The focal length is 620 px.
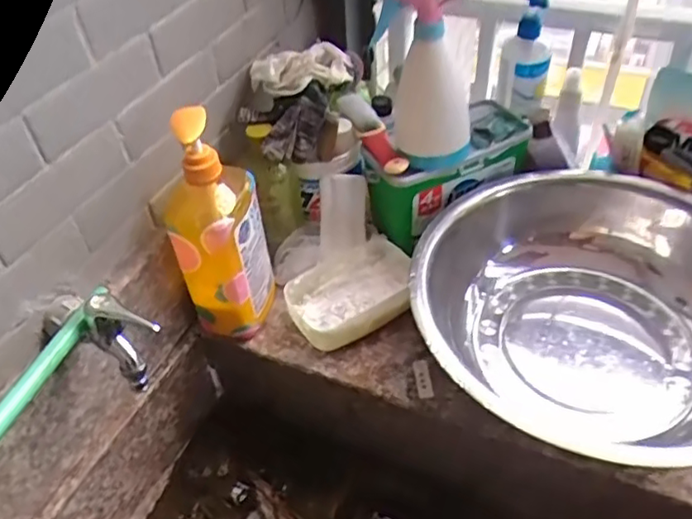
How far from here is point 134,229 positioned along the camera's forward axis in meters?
0.610

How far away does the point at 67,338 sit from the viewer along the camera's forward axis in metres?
0.493

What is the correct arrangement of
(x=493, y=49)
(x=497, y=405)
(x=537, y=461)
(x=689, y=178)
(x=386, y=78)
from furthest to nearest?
1. (x=386, y=78)
2. (x=493, y=49)
3. (x=689, y=178)
4. (x=537, y=461)
5. (x=497, y=405)

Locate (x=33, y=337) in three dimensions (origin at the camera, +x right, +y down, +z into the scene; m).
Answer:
(-0.267, 0.067, 0.529)

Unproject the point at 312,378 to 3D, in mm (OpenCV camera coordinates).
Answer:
(-36, 128, 665)

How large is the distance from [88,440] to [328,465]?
0.302m

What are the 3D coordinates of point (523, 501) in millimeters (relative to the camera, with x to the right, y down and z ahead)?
(186, 252, 646)

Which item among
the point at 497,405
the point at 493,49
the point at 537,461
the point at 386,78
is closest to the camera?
the point at 497,405

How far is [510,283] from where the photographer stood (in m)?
0.714

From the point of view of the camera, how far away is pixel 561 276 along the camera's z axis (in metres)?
0.723

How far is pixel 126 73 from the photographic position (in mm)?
550

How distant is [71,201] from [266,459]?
0.459m

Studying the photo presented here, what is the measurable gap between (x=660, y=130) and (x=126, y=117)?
1.995 feet

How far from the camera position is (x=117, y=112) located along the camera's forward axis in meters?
0.551

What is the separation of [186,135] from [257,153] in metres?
0.140

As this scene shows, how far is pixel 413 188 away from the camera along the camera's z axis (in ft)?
2.236

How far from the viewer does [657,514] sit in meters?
0.566

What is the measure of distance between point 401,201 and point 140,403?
1.177 ft

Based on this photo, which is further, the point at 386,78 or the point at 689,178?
the point at 386,78

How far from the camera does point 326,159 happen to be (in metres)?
0.718

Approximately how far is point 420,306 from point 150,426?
341 millimetres

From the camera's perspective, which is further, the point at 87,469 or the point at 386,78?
the point at 386,78

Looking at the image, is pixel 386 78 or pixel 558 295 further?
pixel 386 78
